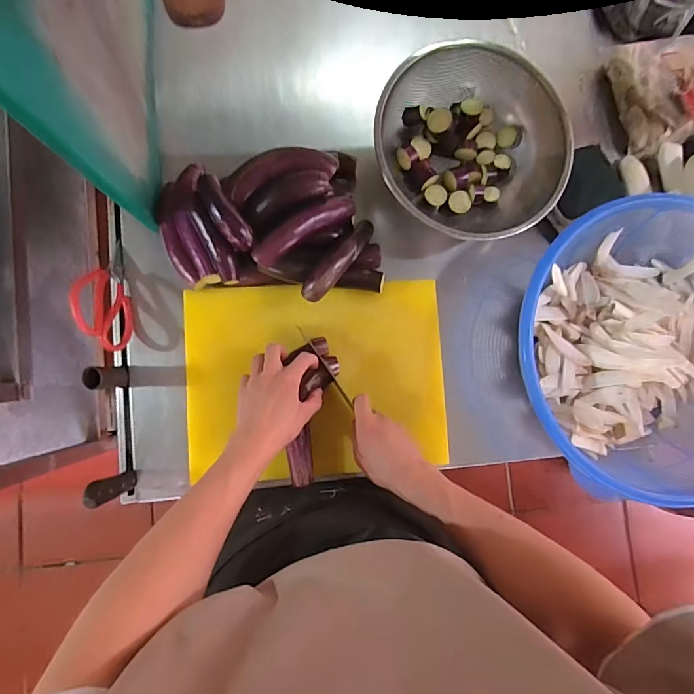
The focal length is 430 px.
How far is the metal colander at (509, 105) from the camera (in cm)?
68.5
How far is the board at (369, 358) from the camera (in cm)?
67.4
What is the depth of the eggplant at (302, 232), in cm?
63.0
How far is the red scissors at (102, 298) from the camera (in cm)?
62.6
